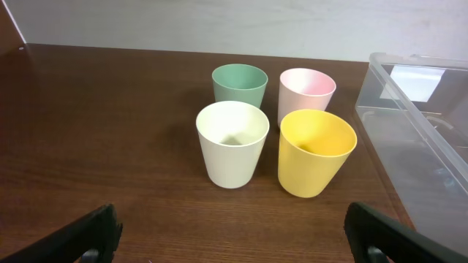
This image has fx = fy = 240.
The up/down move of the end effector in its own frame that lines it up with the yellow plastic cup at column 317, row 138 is 63 millimeters down.
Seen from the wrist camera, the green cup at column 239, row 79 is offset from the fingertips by 7 millimeters to the right.
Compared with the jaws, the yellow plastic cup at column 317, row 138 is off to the right.
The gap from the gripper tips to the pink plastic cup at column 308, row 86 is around 308 millimeters.
